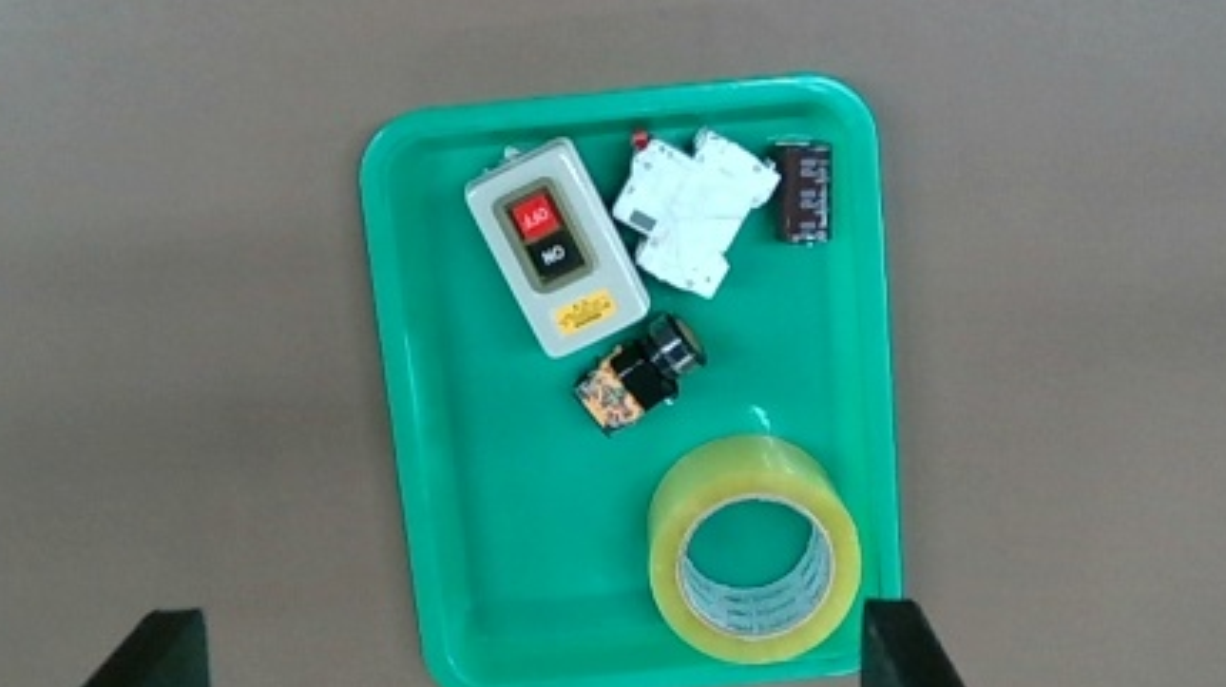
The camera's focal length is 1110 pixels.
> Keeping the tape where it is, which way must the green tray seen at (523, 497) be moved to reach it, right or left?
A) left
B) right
B) right
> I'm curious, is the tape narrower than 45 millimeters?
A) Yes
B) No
B) No
